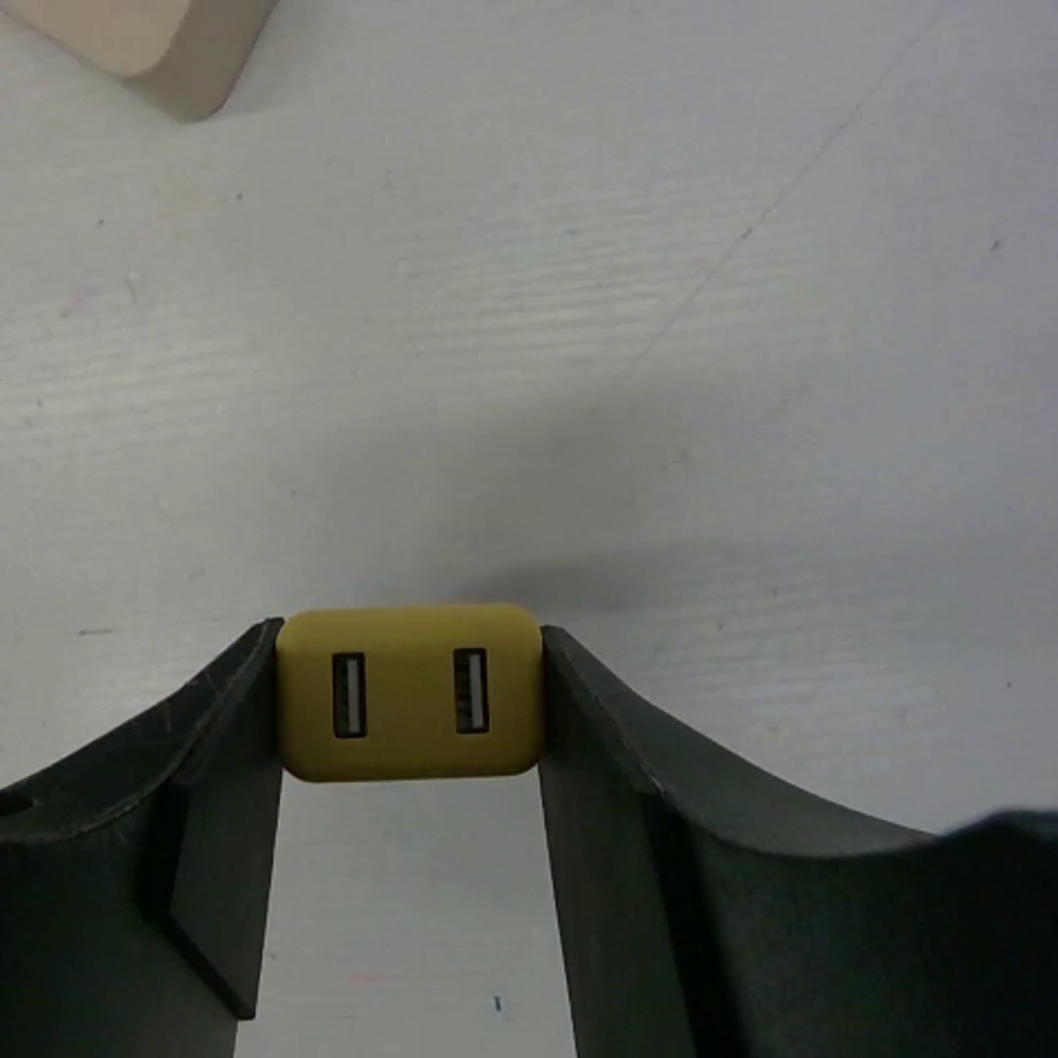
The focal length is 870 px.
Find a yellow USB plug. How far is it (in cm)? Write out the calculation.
Position in the image: (408, 693)
Opposite edges: (407, 606), (413, 778)
Apparent size = √((413 - 407)² + (778 - 606)²) = 172 px
Actual size ≈ 2.5 cm
Distance from the camera = focal length · actual size / apparent size = 870 · 2.5 / 172 = 12.6 cm
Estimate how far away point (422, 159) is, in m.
0.190
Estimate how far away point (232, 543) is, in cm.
21.4
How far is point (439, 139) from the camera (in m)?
0.189
